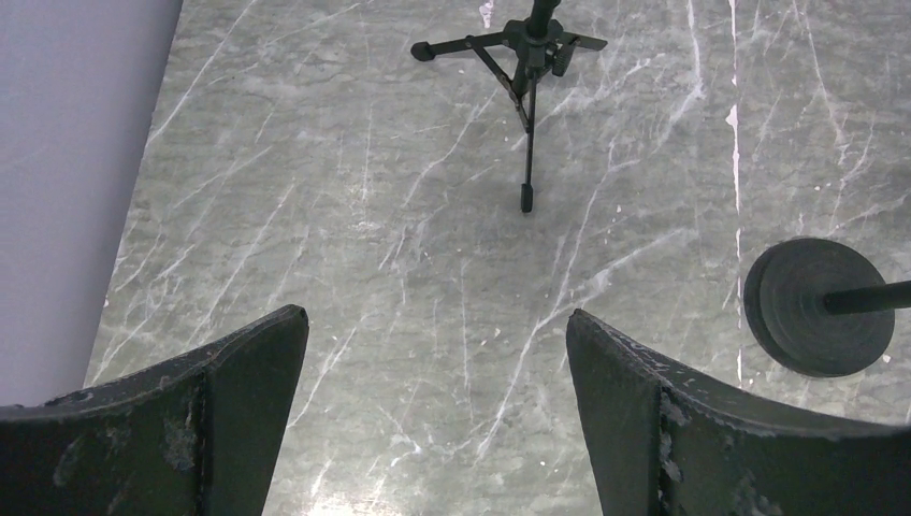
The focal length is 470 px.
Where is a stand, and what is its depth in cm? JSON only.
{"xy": [821, 301], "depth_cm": 35.1}
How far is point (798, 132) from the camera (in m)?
0.40
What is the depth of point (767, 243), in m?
0.38
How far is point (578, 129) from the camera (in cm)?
39.9
